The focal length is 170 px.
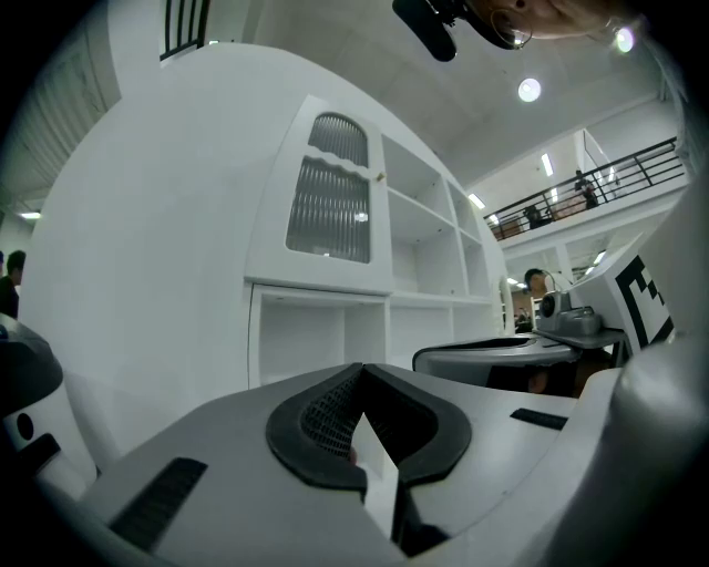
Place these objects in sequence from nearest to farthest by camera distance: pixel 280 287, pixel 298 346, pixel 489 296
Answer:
pixel 280 287 < pixel 298 346 < pixel 489 296

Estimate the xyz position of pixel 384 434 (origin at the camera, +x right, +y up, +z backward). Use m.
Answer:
(0.017, -0.092, -0.080)

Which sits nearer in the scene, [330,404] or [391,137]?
[330,404]

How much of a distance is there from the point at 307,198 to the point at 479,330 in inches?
36.09

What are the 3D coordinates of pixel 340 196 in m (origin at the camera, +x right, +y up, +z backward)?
(-0.036, 0.196, -0.356)

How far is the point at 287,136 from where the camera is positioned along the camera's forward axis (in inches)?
12.03

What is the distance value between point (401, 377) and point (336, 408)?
0.04 m

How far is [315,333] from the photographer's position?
467 millimetres

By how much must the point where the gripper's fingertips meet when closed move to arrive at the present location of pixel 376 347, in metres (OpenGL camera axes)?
(0.039, -0.100, -0.268)

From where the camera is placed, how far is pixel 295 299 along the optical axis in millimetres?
308

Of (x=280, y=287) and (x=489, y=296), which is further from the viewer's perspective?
(x=489, y=296)

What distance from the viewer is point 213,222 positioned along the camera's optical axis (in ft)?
1.16

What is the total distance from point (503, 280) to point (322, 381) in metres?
1.95

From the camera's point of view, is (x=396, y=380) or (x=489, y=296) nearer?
(x=396, y=380)

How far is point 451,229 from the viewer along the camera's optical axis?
0.62 metres

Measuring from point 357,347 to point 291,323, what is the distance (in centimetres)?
19.3

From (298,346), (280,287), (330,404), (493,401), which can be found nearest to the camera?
(493,401)

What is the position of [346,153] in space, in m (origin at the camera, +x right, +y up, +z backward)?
(-0.027, 0.345, -0.381)

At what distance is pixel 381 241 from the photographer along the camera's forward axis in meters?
0.38

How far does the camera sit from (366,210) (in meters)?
0.38

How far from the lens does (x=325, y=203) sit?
33.4cm

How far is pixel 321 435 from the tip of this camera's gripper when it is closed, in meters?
0.06

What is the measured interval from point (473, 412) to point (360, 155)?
54.3 cm

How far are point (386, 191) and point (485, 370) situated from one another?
45.8 centimetres

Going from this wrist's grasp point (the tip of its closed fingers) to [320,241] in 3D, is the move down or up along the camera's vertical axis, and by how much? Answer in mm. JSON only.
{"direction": "up", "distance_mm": 132}

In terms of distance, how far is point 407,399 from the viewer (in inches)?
2.62

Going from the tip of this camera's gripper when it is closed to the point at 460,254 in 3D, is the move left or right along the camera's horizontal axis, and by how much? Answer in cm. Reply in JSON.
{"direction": "right", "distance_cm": 39.7}
